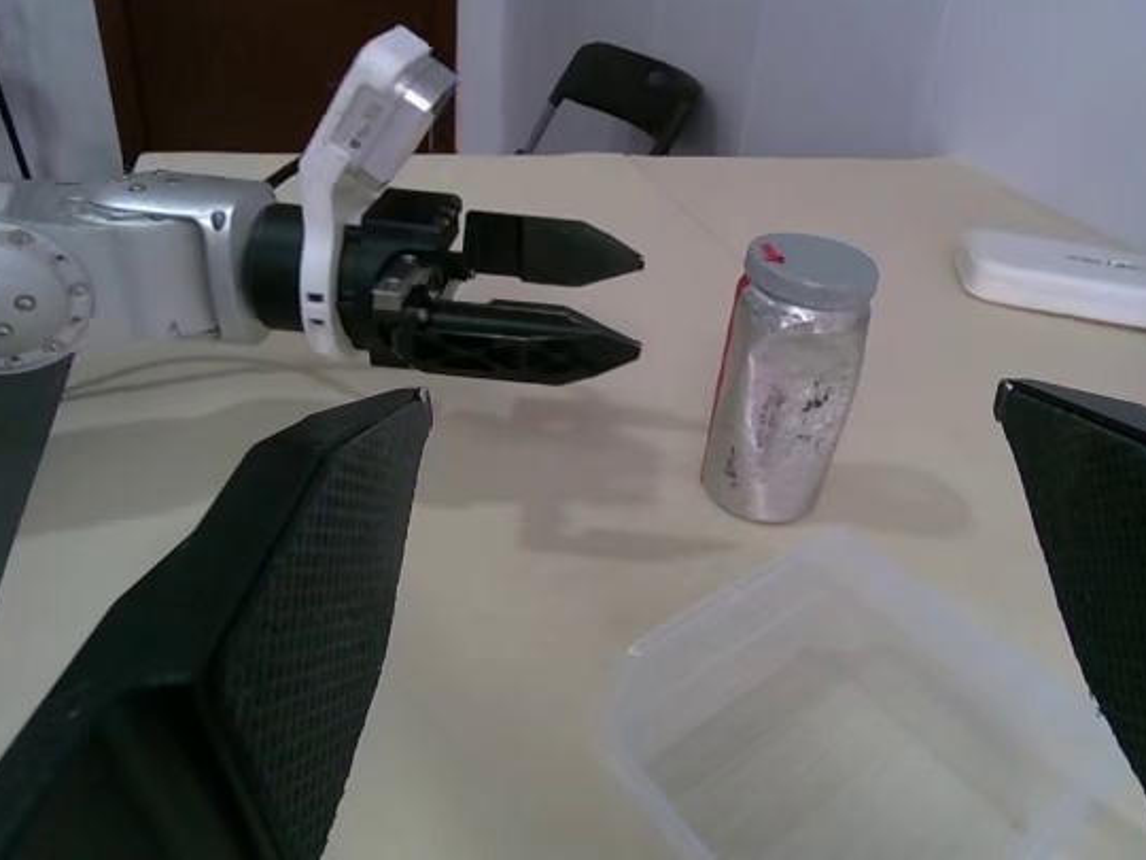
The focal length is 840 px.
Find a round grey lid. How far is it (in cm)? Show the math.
Position in the image: (820, 272)
Opposite edges: (745, 261), (877, 280)
Apparent size = √((877 - 745)² + (280 - 261)²) = 133 px
Real size ≈ 4.7 cm
Distance from the camera = focal length × real size / apparent size = 840 × 4.7 / 133 = 29.7 cm
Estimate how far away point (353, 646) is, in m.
0.075
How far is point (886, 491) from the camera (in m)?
0.368
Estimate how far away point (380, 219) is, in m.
0.291
